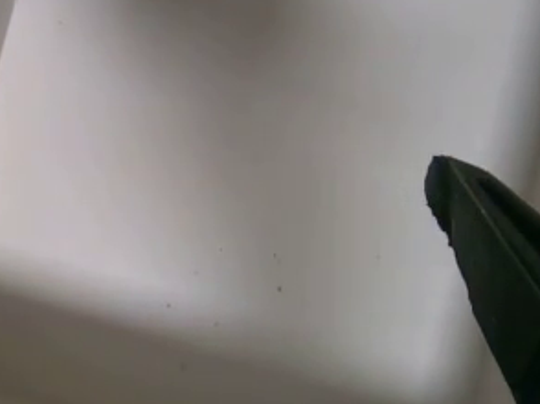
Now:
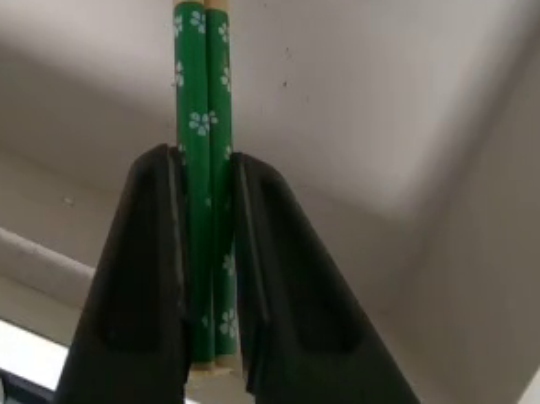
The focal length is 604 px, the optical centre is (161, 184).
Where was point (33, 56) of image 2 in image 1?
[30, 292]
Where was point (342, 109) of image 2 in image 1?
[344, 300]
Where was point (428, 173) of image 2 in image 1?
[452, 354]
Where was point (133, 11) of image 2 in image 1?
[118, 236]
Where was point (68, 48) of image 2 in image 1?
[62, 280]
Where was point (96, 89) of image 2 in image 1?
[94, 315]
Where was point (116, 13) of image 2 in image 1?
[103, 240]
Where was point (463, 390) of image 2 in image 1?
out of view
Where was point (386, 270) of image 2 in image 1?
out of view
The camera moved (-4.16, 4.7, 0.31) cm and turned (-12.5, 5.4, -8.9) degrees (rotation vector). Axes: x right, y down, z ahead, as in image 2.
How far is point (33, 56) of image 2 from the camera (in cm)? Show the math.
Same point in image 1: (30, 292)
Lens distortion: small
Without the rotation = (30, 292) rotated by (12.5, -5.4, 8.9) degrees = (-34, 134)
Disparity in y = 134 - 56 = 78 px
Pixels from centre = 134 - 184 = -50 px
Depth = (focal length * move down - pixels from centre * move ahead) / disparity = (604 * 4.7 - (-50) * 0.31) / 78 = (2838.8 - (-15.5)) / 78 = 2854.3 / 78 = 36.6 cm
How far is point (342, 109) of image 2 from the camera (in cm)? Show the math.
Same point in image 1: (344, 300)
Lens distortion: small
Without the rotation = (344, 300) rotated by (12.5, -5.4, 8.9) degrees = (271, 187)
Disparity in y = 187 - 109 = 78 px
Pixels from centre = 187 - 184 = 3 px
Depth = (focal length * move down - pixels from centre * move ahead) / disparity = (604 * 4.7 - 3 * 0.31) / 78 = (2838.8 - 0.93) / 78 = 2837.87 / 78 = 36.4 cm
